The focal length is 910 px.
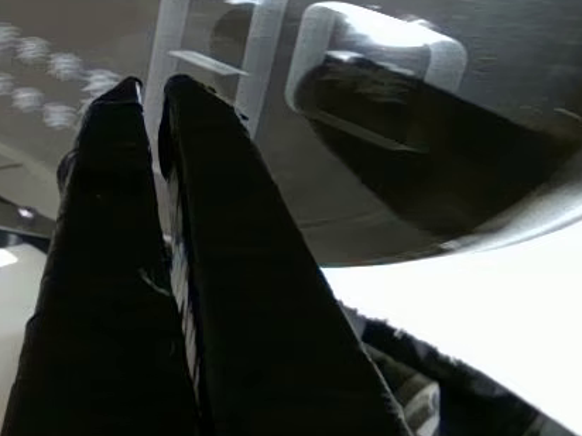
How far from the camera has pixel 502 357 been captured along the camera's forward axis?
37.3 cm

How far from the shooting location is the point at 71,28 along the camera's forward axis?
0.17 metres

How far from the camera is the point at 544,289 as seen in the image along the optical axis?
354 millimetres

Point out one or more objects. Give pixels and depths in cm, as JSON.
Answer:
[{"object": "button panel", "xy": [36, 10], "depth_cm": 17.3}]

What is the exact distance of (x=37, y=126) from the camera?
18.1 centimetres

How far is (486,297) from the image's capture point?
14.53 inches
